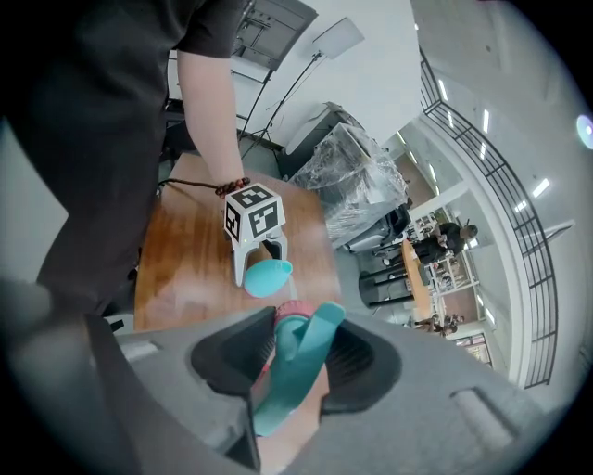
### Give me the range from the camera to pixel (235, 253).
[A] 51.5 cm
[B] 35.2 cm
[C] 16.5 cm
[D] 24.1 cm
[D] 24.1 cm

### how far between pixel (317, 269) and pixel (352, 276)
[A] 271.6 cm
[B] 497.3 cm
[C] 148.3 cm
[C] 148.3 cm

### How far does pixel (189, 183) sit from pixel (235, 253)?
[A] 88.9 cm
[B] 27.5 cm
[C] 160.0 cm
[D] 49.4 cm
[B] 27.5 cm

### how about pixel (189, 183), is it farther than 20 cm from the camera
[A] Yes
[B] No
[A] Yes

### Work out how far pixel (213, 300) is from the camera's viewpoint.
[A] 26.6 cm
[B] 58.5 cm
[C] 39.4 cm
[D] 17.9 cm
[A] 26.6 cm

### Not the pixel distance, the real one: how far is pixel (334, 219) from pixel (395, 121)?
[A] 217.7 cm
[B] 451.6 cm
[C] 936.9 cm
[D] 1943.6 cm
[A] 217.7 cm

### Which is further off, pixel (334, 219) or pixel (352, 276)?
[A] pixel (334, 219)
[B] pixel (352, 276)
[B] pixel (352, 276)

